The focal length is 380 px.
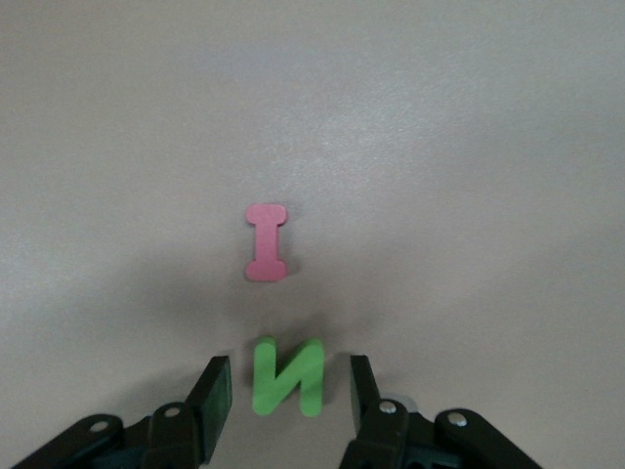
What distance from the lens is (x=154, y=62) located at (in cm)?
15.7

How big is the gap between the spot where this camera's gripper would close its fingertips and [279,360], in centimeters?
0.7

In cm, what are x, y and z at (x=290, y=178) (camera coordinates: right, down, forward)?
(-1.0, -2.5, 16.2)

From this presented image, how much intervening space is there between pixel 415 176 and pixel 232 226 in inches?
3.22

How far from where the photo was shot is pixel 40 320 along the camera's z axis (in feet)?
0.530

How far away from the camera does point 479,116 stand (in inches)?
6.44

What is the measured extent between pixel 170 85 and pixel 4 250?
3.93 inches

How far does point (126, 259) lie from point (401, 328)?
0.124 meters

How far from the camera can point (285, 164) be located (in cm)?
16.2

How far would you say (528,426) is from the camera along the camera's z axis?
0.564 ft

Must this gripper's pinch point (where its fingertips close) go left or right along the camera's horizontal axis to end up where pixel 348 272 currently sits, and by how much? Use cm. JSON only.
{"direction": "right", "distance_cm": 2.5}

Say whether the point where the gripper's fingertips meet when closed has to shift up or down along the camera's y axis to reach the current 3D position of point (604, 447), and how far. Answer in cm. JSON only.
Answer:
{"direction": "down", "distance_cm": 3.8}

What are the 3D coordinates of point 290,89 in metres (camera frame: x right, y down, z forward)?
(-0.010, -0.062, 0.160)

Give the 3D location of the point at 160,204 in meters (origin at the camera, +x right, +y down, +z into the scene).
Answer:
(-0.066, -0.013, 0.161)

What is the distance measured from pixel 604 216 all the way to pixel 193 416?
0.187 meters

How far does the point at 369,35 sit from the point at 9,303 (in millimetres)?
192

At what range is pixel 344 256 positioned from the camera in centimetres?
16.5

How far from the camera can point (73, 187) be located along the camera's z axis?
15.9 centimetres

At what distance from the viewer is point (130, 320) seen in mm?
163

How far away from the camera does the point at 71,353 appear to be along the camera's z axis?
16.3 cm

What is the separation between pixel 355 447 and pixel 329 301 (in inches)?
3.12

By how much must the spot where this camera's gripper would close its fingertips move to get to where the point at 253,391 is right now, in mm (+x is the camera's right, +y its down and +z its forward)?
(-16, 9, 3)
